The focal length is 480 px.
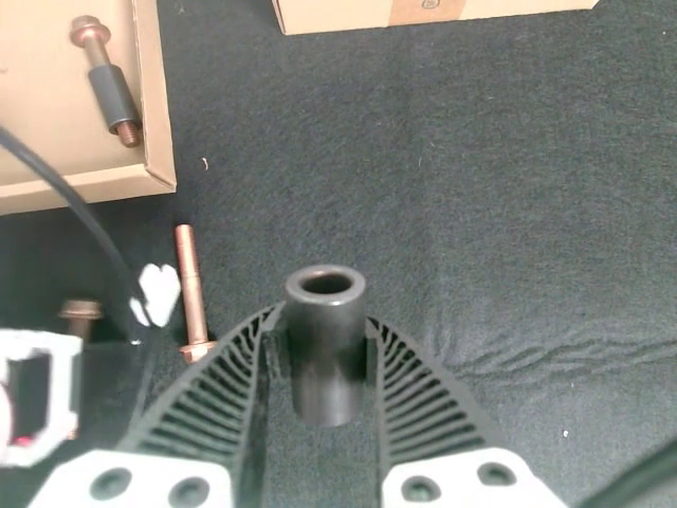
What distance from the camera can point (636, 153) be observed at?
26.0 centimetres

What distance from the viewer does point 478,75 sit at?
26.5 cm

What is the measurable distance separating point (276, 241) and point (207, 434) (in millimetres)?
179

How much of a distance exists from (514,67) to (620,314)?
0.144 metres

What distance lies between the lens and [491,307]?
0.257 m

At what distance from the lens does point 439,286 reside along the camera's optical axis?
0.847 ft

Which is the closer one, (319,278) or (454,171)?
(319,278)

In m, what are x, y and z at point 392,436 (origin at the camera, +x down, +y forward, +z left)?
(0.034, 0.087, -0.011)

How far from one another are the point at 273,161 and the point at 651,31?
22.1cm

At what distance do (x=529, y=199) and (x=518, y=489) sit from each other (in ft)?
0.690

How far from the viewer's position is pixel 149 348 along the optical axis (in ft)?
0.856

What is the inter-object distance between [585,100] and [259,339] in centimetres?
23.8

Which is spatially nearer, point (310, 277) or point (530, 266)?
point (310, 277)

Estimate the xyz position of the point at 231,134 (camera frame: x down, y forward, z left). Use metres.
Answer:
(-0.062, 0.266, 0.057)

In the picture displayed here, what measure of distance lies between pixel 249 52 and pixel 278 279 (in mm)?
127

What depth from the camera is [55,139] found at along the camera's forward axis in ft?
0.881

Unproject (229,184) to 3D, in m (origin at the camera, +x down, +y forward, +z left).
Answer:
(-0.035, 0.264, 0.057)

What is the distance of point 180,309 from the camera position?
0.261 meters

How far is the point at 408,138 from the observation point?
0.864 feet

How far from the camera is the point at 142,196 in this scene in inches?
10.47
